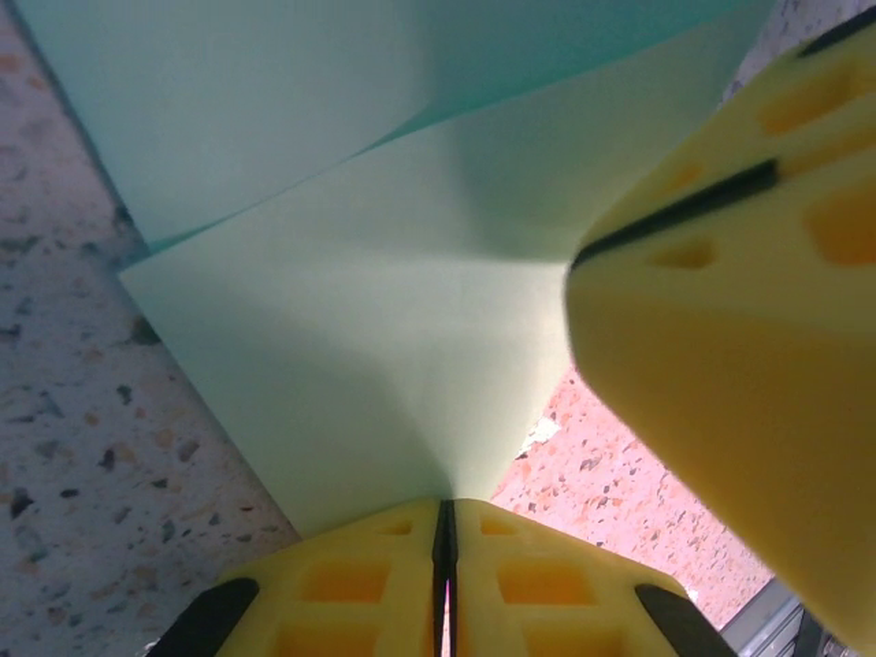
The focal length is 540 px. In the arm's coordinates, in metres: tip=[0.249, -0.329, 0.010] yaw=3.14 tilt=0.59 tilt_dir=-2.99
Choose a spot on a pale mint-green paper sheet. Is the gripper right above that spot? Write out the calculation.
Pale mint-green paper sheet: at (363, 325)
Where the gripper would land: (441, 519)
Offset right in the picture ≈ -0.013 m
Offset up in the picture ≈ 0.040 m
Picture right, in the arm's axes = (cos(yaw), sin(yaw)) = (cos(3.14), sin(3.14)) = (-1.000, 0.002)
Picture up, in the arm's axes = (-sin(yaw), cos(yaw)) = (-0.002, -1.000)
Move = offset right · picture right + offset up · picture up = -0.013 · (-1.000, 0.002) + 0.040 · (-0.002, -1.000) = (0.013, -0.040) m
Goal = tip + move = (0.249, -0.329) + (0.013, -0.040) = (0.262, -0.369) m
Length of the move = √(0.013² + (-0.040)²) = 0.042 m
Lined up (within 0.02 m)? 0.042 ≥ 0.02, so no
